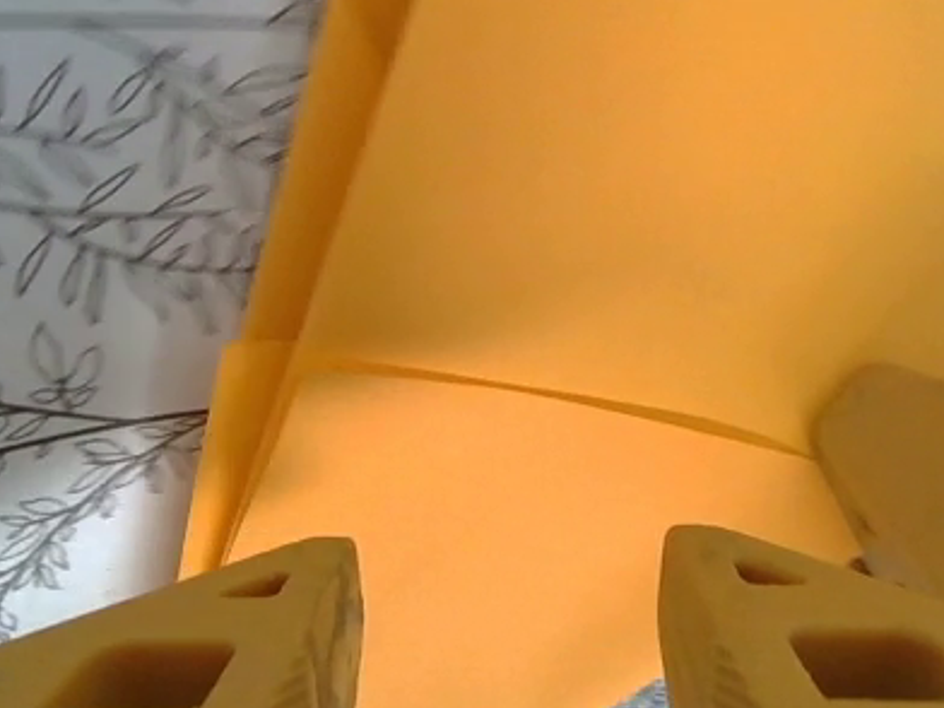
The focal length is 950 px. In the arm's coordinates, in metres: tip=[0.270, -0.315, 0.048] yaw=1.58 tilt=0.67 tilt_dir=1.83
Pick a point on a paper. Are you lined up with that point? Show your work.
Paper: at (694, 128)
Where the gripper would land if lowered vertically: (378, 471)
Gap right in the image ≈ 0.044 m
Gap up in the image ≈ 0.037 m
Image right, in the arm's axes = (cos(yaw), sin(yaw)) = (cos(1.58), sin(1.58)) = (-0.009, 1.000)
Image up, in the arm's axes = (-sin(yaw), cos(yaw)) = (-1.000, -0.009)
Move = gap right × image right + gap up × image up = 0.044 × (-0.009, 1.000) + 0.037 × (-1.000, -0.009) = (-0.037, 0.044) m
New position = tip + move = (0.270, -0.315) + (-0.037, 0.044) = (0.233, -0.271) m
Distance to move = √((-0.037)² + 0.044²) = 0.057 m
Lined up (within 0.02 m)? 0.057 ≥ 0.02, so no
